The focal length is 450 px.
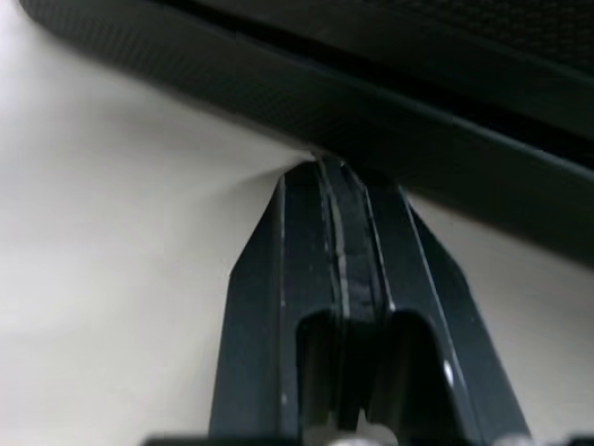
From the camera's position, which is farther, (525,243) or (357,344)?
(525,243)

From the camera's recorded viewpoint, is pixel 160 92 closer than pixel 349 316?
No

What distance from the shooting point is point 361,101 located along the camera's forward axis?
76mm

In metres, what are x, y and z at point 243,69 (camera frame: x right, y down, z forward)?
(-0.010, -0.029, 0.082)

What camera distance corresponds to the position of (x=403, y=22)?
0.060m

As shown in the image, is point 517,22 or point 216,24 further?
point 216,24

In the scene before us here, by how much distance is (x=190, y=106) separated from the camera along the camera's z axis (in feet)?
0.344

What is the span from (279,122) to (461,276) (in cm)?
5.0

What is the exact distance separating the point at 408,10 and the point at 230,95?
0.143 feet

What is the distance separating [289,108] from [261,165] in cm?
1.7

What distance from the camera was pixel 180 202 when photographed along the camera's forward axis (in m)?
0.092

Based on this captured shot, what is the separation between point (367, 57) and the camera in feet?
0.223

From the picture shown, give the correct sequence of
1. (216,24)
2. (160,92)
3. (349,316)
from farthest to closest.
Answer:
(160,92) → (216,24) → (349,316)

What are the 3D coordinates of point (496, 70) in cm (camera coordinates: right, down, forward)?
(2.8, -2.2, 6.2)

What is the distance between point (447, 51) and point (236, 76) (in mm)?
41

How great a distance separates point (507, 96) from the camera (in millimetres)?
64

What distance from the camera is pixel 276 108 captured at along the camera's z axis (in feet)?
0.290

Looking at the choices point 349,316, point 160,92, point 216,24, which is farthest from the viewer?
point 160,92

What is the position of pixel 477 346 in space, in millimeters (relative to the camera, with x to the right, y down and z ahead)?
(22, 15, 54)

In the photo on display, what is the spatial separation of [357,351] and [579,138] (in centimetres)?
4.7

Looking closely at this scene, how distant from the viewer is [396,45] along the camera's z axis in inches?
2.51

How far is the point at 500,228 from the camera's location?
9.4 centimetres

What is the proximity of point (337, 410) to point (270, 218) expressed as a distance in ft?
0.095
